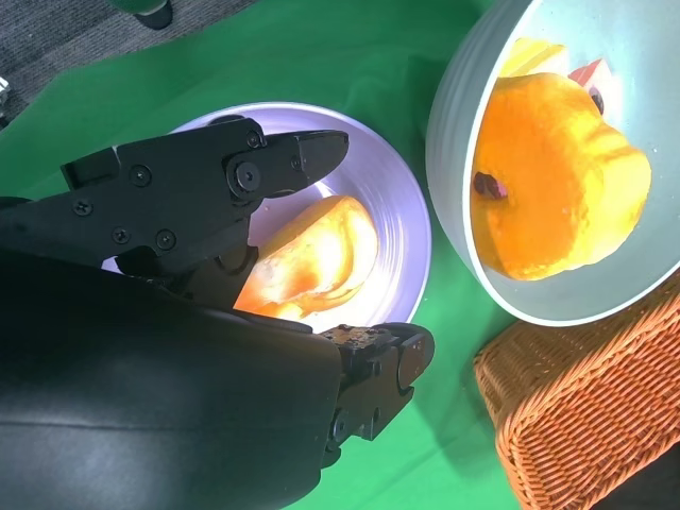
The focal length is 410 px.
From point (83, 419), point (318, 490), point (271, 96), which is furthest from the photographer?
point (318, 490)

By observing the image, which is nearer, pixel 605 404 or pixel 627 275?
pixel 627 275

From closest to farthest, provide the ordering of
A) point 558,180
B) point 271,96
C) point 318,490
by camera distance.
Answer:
1. point 558,180
2. point 271,96
3. point 318,490

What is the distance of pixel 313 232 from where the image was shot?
188mm

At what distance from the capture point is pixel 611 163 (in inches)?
6.14

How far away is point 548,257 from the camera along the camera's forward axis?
18.8cm

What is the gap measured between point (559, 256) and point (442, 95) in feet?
0.299

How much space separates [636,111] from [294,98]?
0.727ft

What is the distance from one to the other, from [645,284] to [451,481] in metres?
0.282

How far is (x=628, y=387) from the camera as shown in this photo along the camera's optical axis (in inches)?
15.98

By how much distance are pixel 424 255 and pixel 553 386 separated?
120mm

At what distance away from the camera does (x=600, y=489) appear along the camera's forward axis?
1.217 ft

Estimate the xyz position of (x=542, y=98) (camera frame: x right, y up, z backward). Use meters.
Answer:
(0.079, 0.063, -0.165)

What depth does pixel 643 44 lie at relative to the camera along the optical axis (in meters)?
0.243

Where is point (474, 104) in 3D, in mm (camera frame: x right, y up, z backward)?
(50, 58, -160)

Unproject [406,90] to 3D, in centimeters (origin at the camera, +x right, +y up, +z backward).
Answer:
(3.6, 9.6, -24.2)

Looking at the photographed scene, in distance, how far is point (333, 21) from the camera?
0.223 m

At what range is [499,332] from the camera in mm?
355

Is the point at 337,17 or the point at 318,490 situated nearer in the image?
the point at 337,17

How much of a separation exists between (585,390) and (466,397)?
0.136 metres

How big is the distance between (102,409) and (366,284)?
224 millimetres

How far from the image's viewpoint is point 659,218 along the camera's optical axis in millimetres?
262

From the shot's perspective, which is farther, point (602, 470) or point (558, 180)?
point (602, 470)
